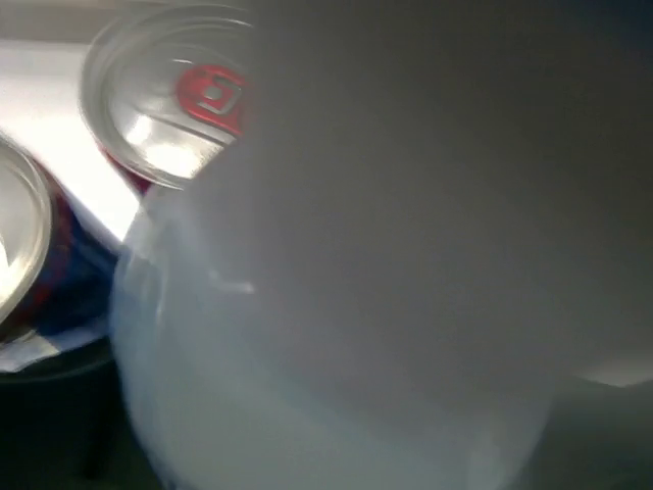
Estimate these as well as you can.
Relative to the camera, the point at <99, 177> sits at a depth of 8 inches.
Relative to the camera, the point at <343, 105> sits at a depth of 9 inches.
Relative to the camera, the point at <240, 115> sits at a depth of 9 inches.
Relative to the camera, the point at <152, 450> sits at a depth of 4 inches.
